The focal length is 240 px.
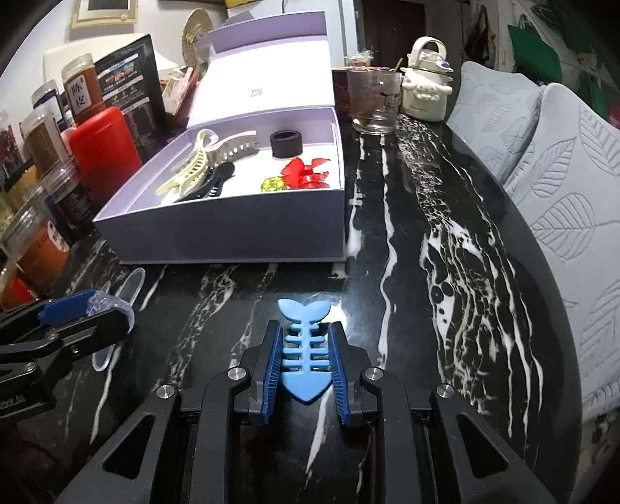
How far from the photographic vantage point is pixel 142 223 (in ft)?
0.496

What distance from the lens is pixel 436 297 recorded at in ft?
0.460

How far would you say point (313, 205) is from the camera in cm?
13.4

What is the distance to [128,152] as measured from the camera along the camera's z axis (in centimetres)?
25.8

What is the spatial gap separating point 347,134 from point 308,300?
301 mm

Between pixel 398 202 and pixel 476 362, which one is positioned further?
pixel 398 202

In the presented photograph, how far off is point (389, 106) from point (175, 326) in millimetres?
379

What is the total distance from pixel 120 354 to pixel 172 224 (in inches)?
4.24

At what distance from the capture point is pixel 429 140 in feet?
1.035

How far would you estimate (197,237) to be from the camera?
0.524 feet

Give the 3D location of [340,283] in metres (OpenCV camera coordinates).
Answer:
(0.023, 0.012, 0.156)

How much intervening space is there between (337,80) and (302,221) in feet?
1.187

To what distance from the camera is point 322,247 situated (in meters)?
0.159

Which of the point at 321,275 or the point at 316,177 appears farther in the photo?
the point at 316,177

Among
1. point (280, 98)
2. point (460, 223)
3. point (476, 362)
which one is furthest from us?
point (280, 98)

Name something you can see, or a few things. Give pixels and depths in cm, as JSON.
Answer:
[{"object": "blue fishbone clip", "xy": [305, 358], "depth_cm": 11.2}, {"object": "box", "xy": [232, 236], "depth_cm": 15.7}]

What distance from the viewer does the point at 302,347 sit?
11.6 cm

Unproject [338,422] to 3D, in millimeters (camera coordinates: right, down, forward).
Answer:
(17, 79, 101)
